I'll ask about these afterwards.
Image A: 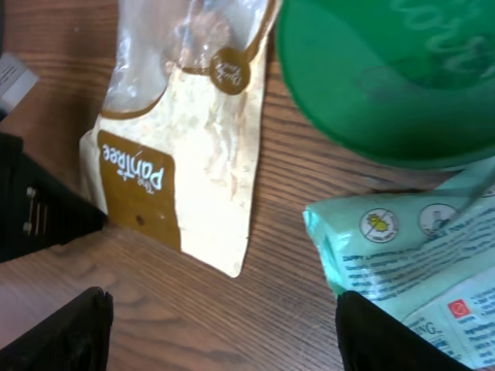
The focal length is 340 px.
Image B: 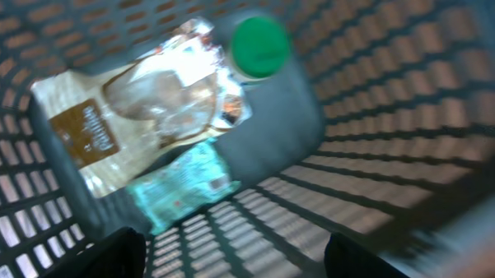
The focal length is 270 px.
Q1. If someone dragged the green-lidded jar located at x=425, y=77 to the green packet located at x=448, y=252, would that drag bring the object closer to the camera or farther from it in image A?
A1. Farther

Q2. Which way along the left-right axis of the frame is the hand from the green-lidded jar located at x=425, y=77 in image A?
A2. Left

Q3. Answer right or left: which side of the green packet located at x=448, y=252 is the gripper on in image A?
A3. Left

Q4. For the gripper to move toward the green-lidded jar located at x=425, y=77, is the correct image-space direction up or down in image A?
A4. Up

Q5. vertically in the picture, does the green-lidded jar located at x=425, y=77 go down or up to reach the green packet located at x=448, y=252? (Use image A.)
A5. Down

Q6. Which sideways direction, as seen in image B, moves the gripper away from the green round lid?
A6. Left

